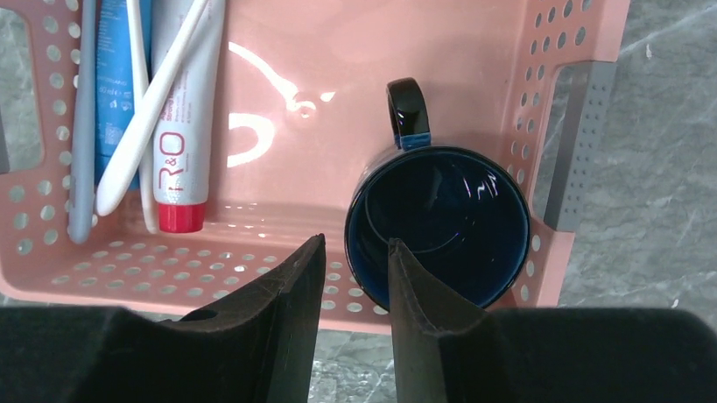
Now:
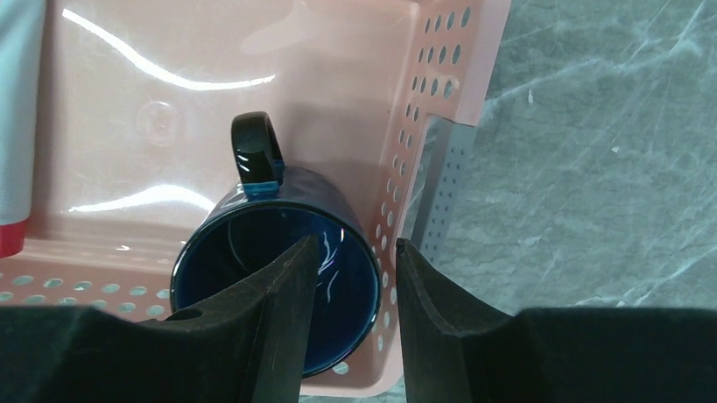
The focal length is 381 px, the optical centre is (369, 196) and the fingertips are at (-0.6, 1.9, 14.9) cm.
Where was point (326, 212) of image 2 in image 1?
[480, 154]
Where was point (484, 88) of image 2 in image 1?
[622, 24]
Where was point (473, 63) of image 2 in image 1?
[608, 2]
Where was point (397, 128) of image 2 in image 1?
[516, 94]
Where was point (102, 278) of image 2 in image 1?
[262, 252]
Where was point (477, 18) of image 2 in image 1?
out of view
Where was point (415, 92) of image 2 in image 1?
[536, 54]
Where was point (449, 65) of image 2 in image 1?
[579, 13]
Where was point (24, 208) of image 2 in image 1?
[205, 191]
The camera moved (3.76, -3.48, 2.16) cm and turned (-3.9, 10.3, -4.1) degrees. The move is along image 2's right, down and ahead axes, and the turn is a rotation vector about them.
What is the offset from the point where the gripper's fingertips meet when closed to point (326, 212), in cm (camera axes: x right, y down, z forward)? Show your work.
Same point in image 1: (480, 154)
Lens distortion: small
With the camera's turn undone = (480, 154) rotated by (3.9, -10.3, 4.1) degrees = (413, 135)
Shift in x = 413 - 326 = 87 px
Pixels from centre = 413 - 369 = 44 px
Depth = (focal length * move right - pixels from centre * move ahead) / shift = (381 * 3.76 - 44 * 2.16) / 87 = (1432.56 - 95.04) / 87 = 1337.52 / 87 = 15.4 cm
Right of the camera = (x - centre x) * depth / focal length = (326 - 369) * 15.4 / 381 = -1.7 cm
Down from the camera = (y - centre y) * depth / focal length = (212 - 196) * 15.4 / 381 = 0.6 cm
From the fingertips = (right, down, depth) - fingertips = (-1.7, 0.6, 15.4) - (-0.6, 1.9, 14.9) = (-1.1, -1.3, 0.5) cm
Between the fingers? maybe
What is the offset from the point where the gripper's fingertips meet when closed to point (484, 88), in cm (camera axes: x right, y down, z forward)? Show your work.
Same point in image 1: (622, 24)
Lens distortion: small
With the camera's turn undone = (622, 24) rotated by (3.9, -10.3, 4.1) degrees = (550, 26)
Shift in x = 550 - 484 = 66 px
Pixels from centre = 550 - 369 = 181 px
Depth = (focal length * move right - pixels from centre * move ahead) / shift = (381 * 3.76 - 181 * 2.16) / 66 = (1432.56 - 390.96) / 66 = 1041.6 / 66 = 15.8 cm
Right of the camera = (x - centre x) * depth / focal length = (484 - 369) * 15.8 / 381 = 4.8 cm
Down from the camera = (y - centre y) * depth / focal length = (88 - 196) * 15.8 / 381 = -4.5 cm
From the fingertips = (right, down, depth) - fingertips = (4.8, -4.5, 15.8) - (-0.6, 1.9, 14.9) = (5.4, -6.4, 0.9) cm
Between the fingers? no
